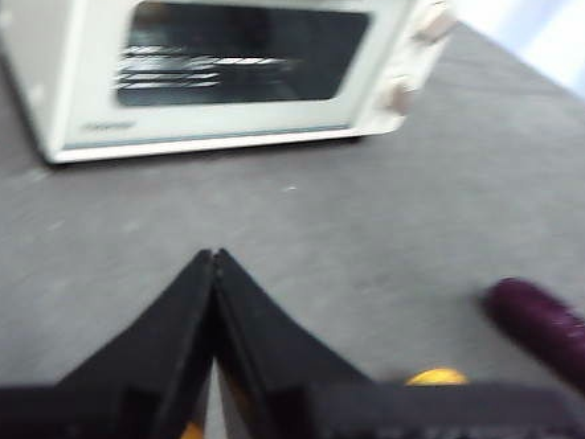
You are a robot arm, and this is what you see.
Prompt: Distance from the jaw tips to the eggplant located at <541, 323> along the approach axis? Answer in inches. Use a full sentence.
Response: Projected onto the approach axis, the distance from the fingertips to the eggplant located at <541, 323> comes to 10.5 inches.

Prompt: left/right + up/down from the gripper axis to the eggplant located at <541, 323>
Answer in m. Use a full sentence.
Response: The sideways and vertical offset from the gripper's axis to the eggplant located at <541, 323> is 0.242 meters to the right and 0.206 meters down.

